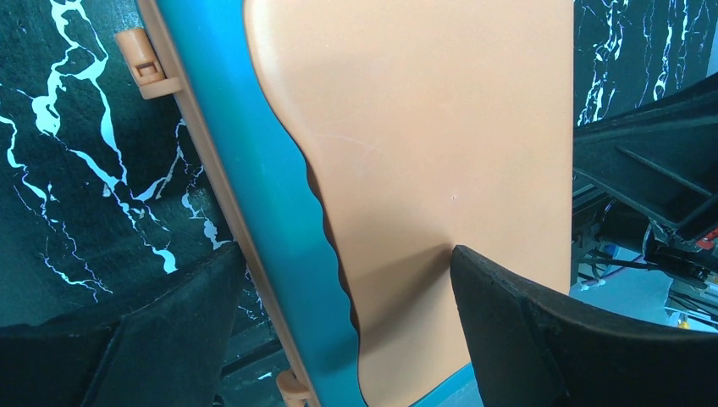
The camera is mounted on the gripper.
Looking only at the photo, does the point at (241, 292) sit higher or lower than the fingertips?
lower
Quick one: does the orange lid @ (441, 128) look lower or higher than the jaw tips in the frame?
higher
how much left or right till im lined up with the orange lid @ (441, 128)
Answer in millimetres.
right 34
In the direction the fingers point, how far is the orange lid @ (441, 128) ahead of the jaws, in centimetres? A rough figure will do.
2
